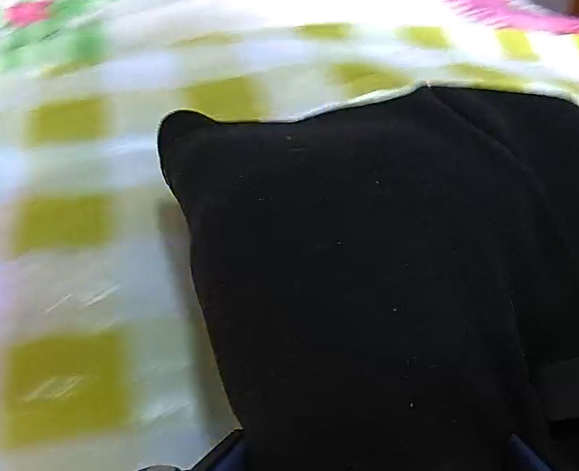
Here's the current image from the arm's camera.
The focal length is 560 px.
Prompt: What distance separates the black garment at <378, 256> from the camera?
Response: approximately 6.7 inches

Prompt: The point at <553, 413> — depth?
Response: approximately 5.9 inches

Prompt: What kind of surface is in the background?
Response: It is a checked cloth in yellowish green and white, with some pink in places.

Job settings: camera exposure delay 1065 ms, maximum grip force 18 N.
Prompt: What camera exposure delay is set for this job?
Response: The camera exposure delay is set to 1065 ms.

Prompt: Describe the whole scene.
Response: A piece of black fabric, probably a garment, is held or bunched up close to the camera and fills much of the view. Behind it is a blurry patterned cloth, with a patch of bright pink near the top right.

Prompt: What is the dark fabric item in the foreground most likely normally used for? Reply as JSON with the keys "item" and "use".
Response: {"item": "dark fabric item, probably a garment", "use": "probably to be worn as clothing"}

